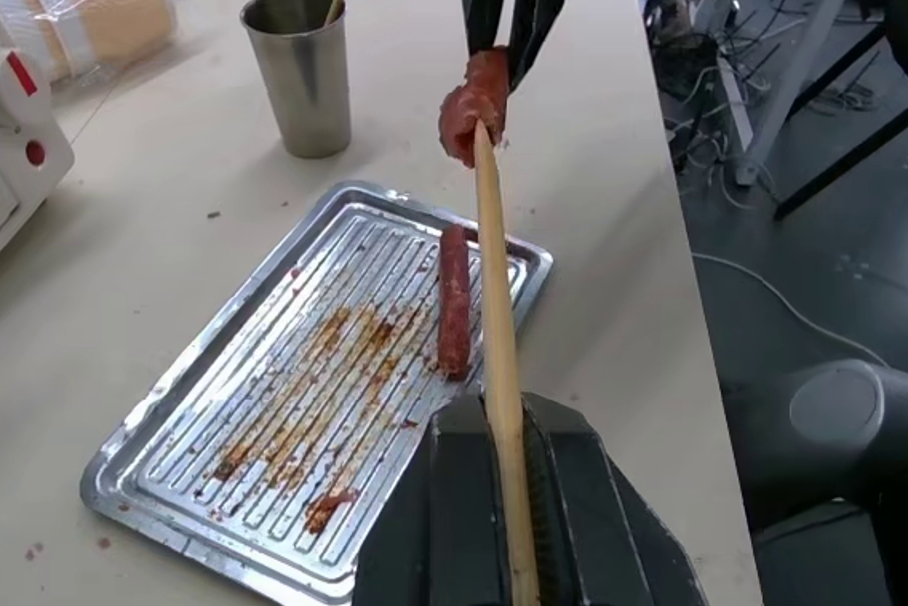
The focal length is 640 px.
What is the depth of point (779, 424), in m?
0.440
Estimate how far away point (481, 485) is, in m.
0.069
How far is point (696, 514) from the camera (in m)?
0.267
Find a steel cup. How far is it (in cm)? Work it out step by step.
Location: (299, 71)
Opposite edges: (263, 76), (348, 72)
Size in pixels = √((348 - 263)² + (76 - 72)²) = 85 px
Real size ≈ 5.2 cm
Distance from the camera = focal length · real size / size in pixels = 640 · 5.2 / 85 = 39.2 cm
